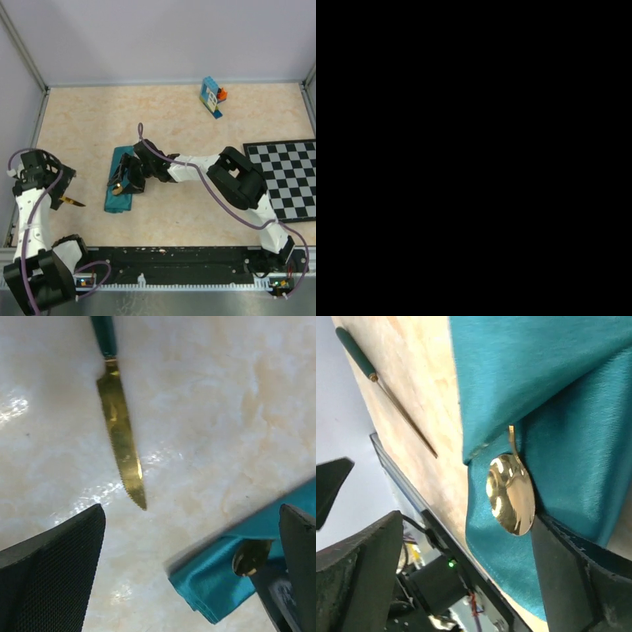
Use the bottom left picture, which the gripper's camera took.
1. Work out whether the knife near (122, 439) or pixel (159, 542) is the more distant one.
Pixel (159, 542)
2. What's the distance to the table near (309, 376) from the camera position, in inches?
~8.7 in
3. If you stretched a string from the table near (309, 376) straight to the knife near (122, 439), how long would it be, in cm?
~15.2 cm
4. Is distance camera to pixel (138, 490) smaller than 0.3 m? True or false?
True
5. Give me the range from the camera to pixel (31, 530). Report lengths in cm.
~22.6 cm
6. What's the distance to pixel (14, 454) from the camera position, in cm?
~19.9 cm
